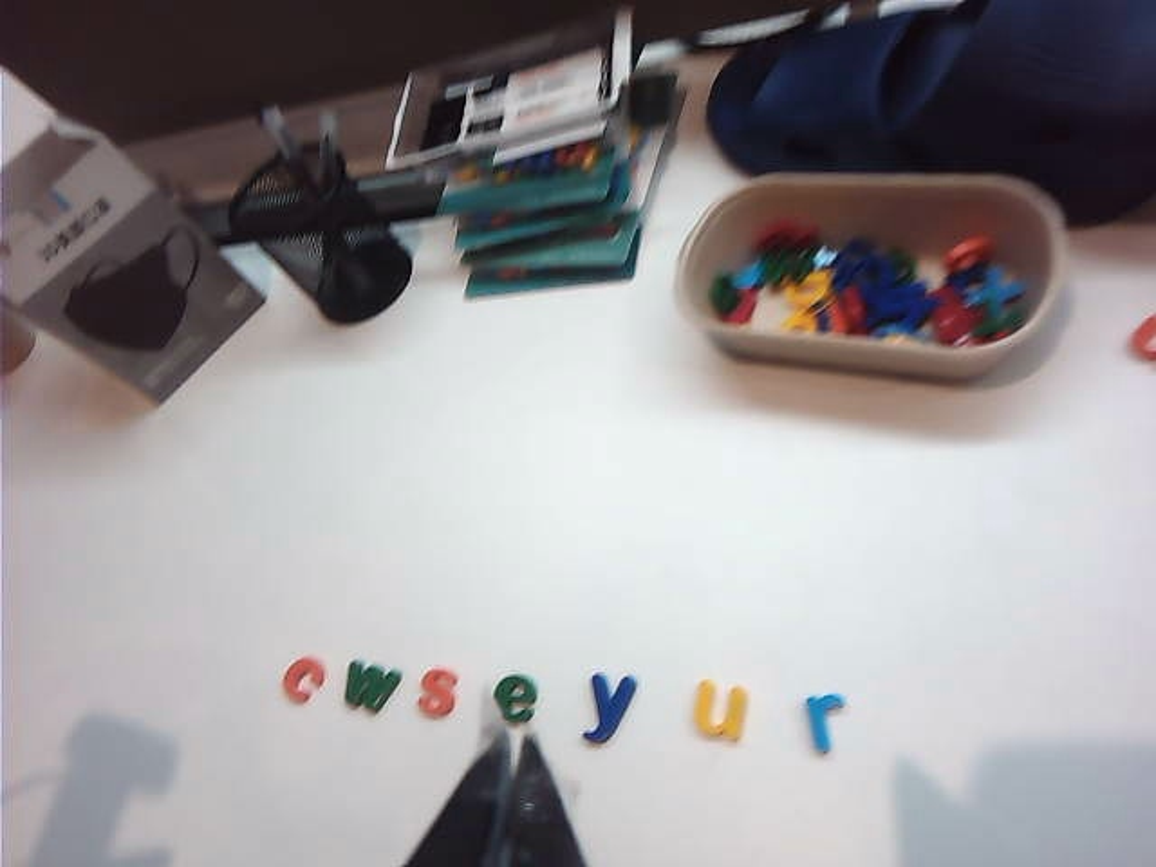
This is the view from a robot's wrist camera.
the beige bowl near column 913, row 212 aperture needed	11.1 centimetres
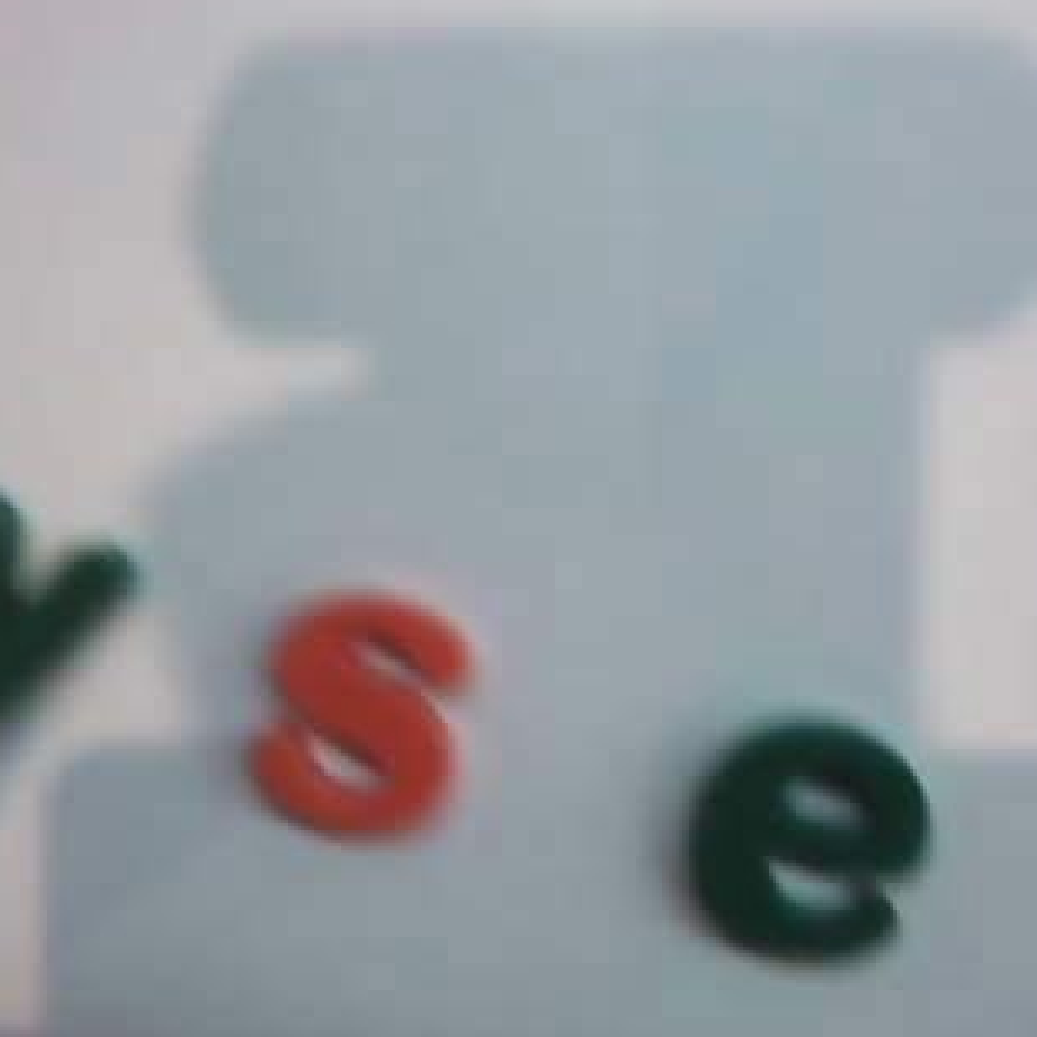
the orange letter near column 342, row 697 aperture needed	1.6 centimetres
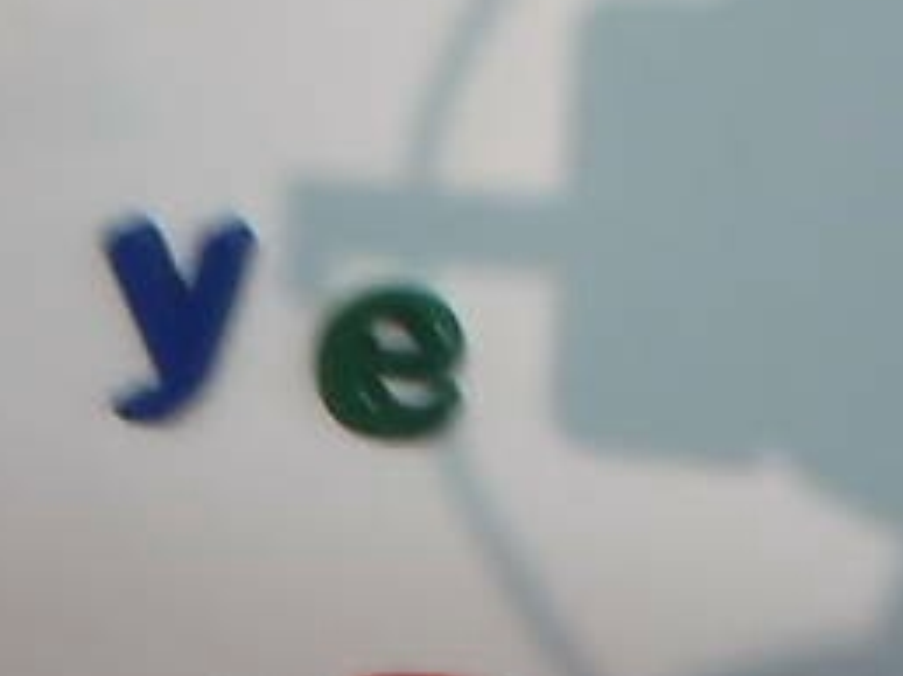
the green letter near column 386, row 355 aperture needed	2.2 centimetres
